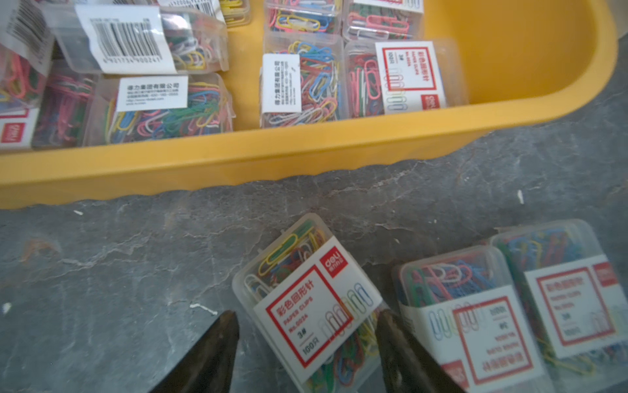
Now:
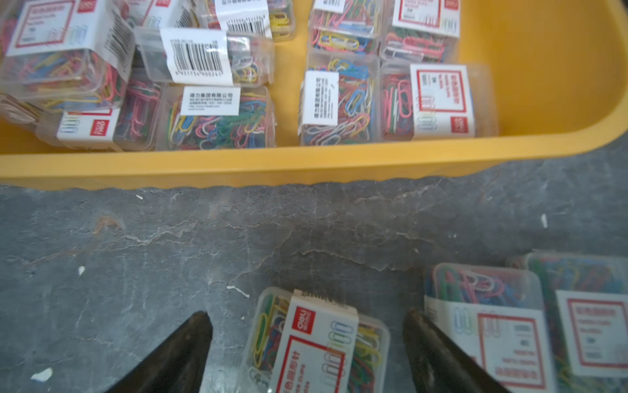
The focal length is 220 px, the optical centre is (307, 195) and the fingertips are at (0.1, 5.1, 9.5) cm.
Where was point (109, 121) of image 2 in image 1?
[25, 124]
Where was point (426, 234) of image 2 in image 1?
[406, 222]
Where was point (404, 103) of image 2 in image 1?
[372, 84]
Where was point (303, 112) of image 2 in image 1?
[262, 100]
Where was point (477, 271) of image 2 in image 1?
[443, 262]
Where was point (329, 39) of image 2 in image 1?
[287, 20]
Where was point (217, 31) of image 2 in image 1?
[148, 7]
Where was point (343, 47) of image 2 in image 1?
[303, 29]
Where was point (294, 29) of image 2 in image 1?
[248, 12]
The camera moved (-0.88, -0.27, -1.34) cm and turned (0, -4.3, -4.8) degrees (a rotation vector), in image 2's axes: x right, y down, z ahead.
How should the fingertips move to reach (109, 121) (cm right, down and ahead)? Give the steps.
Match in image 1: (25, 124)
Lens distortion: small
Corrected for the turn = (25, 124) rotated by (0, 4.3, 4.8) degrees = (71, 109)
Parallax in x = 71 - 109 = -38 px
Pixels from centre = 71 - 307 = -236 px
Depth = (focal length * move right - pixels from centre * move ahead) / parallax = (220 * (-0.88) - (-236) * (-1.34)) / (-38) = (-193.6 - 316.24) / (-38) = -509.84 / (-38) = 13.4 cm
Right of the camera ~ -12.1 cm
Down from the camera ~ -4.2 cm
From the fingertips = (right, down, depth) - fingertips = (-12.1, -4.2, 13.4) - (0.1, 5.1, 9.5) = (-12.2, -9.3, 3.9) cm
Would closing now pinch that exact spot? no
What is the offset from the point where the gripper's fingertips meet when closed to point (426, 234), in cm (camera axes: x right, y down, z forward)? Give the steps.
Match in image 1: (406, 222)
Lens distortion: small
Corrected for the turn = (406, 222) rotated by (0, 4.3, 4.8) degrees = (424, 232)
Parallax in x = 424 - 426 = -2 px, too small to triangulate
Depth by eye ~ 14.5 cm
Right of the camera ~ 7.8 cm
Down from the camera ~ 2.4 cm
From the fingertips = (right, down, depth) - fingertips = (7.8, 2.4, 14.5) - (0.1, 5.1, 9.5) = (7.7, -2.7, 5.0) cm
Would closing now pinch that exact spot? no
